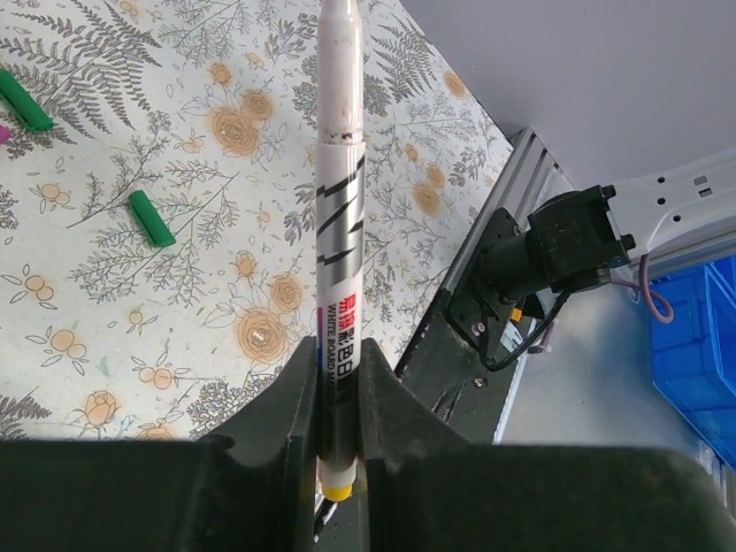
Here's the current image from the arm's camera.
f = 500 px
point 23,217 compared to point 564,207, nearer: Point 23,217
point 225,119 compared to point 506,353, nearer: Point 225,119
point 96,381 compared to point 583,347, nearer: Point 96,381
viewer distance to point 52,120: 12.3 inches
